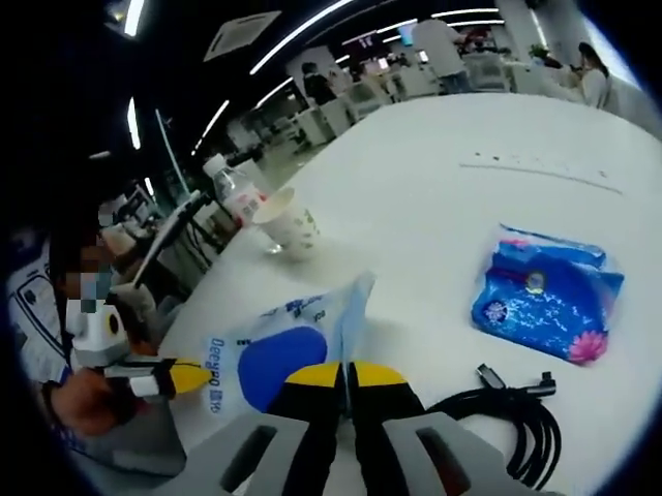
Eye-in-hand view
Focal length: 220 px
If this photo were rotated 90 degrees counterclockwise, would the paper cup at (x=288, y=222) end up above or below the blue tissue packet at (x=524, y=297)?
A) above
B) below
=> B) below
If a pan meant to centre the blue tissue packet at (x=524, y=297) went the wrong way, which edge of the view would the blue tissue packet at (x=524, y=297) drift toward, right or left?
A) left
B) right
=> B) right
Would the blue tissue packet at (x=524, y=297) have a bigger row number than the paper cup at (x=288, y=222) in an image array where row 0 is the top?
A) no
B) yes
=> B) yes
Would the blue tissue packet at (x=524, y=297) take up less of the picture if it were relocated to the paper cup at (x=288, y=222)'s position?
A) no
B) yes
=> B) yes
